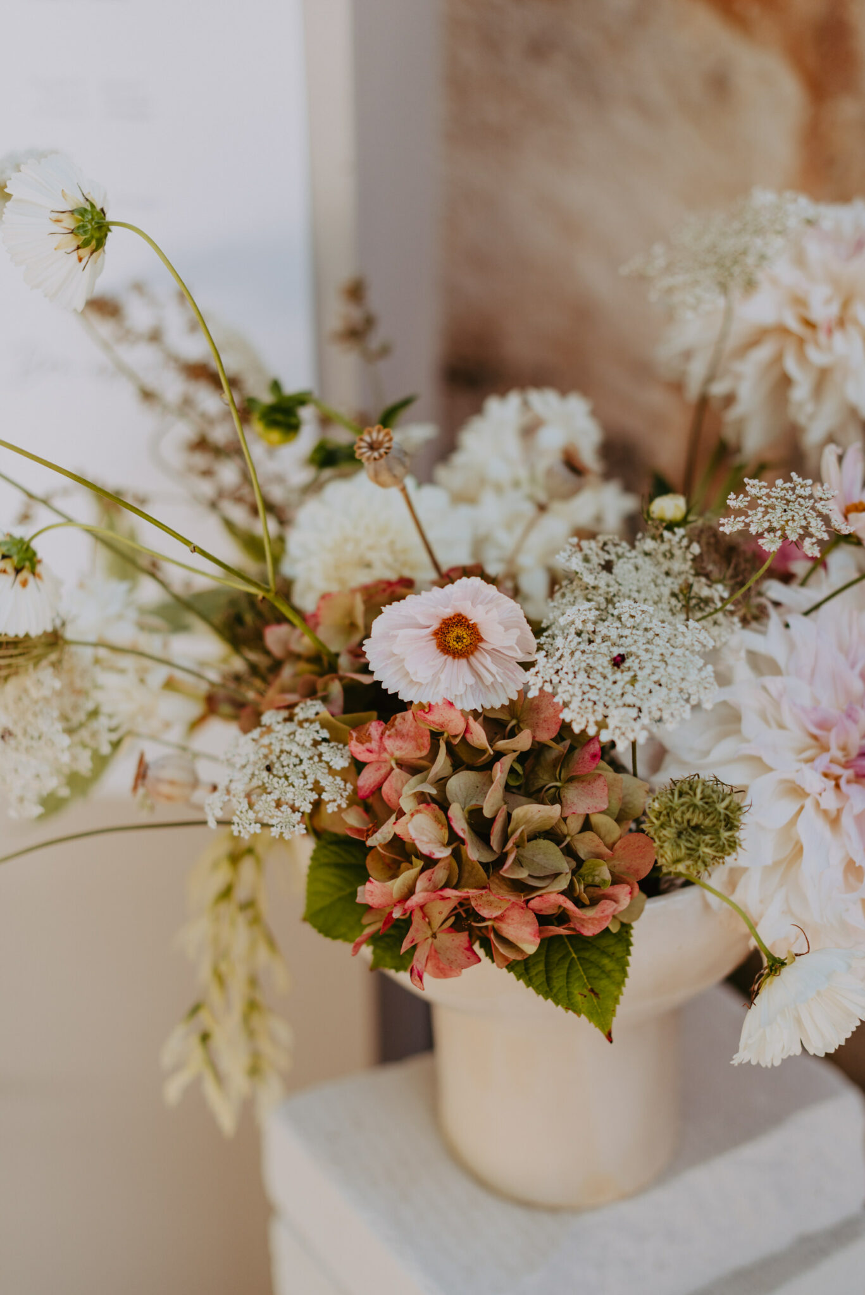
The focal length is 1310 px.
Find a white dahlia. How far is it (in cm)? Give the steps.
Pixel: (371, 536)
Edges: (285, 553), (469, 518)
Span in the image = √((469 − 285)² + (553 − 518)²) = 187 px
Real span ≈ 10.1 cm
Depth = focal length × real span ÷ span in the image = 1310 × 10.1 ÷ 187 = 70.8 cm
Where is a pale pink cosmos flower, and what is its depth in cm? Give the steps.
Pixel: (453, 646)
Edges: (364, 649), (533, 642)
Span in the image = √((533 − 364)² + (649 − 642)²) = 169 px
Real span ≈ 7.0 cm
Depth = focal length × real span ÷ span in the image = 1310 × 7.0 ÷ 169 = 54.3 cm
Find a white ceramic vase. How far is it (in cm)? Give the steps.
Pixel: (571, 1071)
Edges: (464, 1165), (737, 919)
Span in the image = √((737 − 464)² + (1165 − 919)²) = 367 px
Real span ≈ 19.7 cm
Depth = focal length × real span ÷ span in the image = 1310 × 19.7 ÷ 367 = 70.3 cm
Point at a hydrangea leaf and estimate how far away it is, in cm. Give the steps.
Pixel: (580, 973)
Edges: (507, 966), (626, 977)
Span in the image = √((626 − 507)² + (977 − 966)²) = 120 px
Real span ≈ 5.2 cm
Depth = focal length × real span ÷ span in the image = 1310 × 5.2 ÷ 120 = 56.8 cm
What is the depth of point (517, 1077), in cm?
69.8
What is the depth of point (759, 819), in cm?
57.5
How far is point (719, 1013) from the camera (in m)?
0.896
